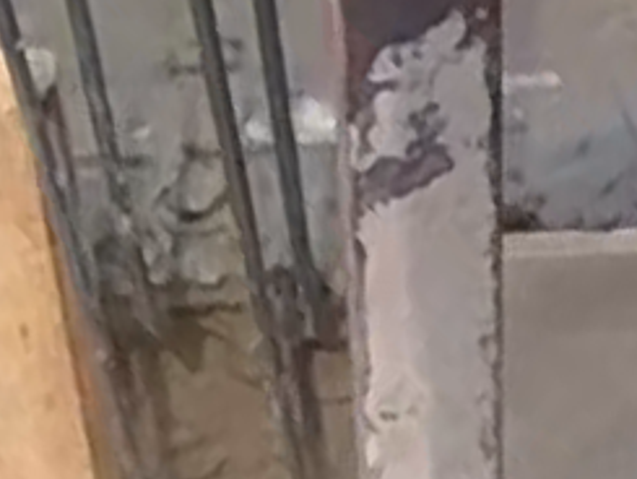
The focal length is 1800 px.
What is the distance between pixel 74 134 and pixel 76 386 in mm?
95

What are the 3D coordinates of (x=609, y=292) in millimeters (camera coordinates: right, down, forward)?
(108, 20, 664)

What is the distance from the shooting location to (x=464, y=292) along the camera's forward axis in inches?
18.54

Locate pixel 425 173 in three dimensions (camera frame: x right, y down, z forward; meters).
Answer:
(0.027, -0.017, 0.452)

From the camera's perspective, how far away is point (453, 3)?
1.395 feet

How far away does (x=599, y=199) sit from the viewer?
0.687 metres

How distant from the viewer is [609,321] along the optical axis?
672mm

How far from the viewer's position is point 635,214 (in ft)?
2.240

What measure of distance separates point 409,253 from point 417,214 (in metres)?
0.011

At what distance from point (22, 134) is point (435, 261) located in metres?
0.183

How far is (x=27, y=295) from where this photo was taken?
0.633 meters

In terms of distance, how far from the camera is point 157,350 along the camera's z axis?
2.348 ft

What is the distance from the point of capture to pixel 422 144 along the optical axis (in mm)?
447

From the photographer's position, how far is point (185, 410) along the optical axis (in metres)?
0.729

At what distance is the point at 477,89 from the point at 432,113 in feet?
0.041

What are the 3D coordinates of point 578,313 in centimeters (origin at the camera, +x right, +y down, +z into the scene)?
(9.8, 2.8, 67.1)
